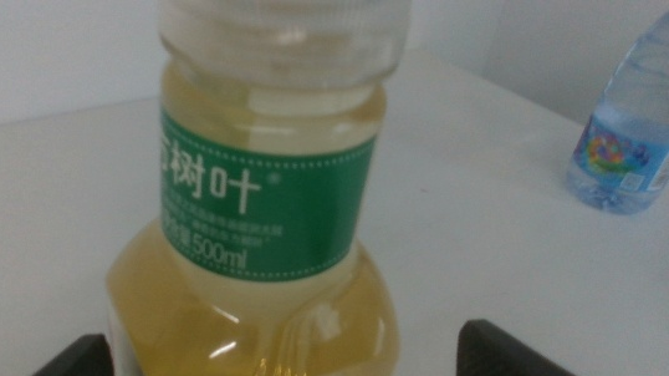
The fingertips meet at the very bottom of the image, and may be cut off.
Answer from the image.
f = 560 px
[request] Determine the axial distance between the fingertips and the bottle at x=617, y=173.
A. 9.6 centimeters B. 27.6 centimeters C. 16.3 centimeters
[reply] B
[request] Tell me whether the bottle at x=617, y=173 is left or right of the end effector.
A. right B. left
[reply] A
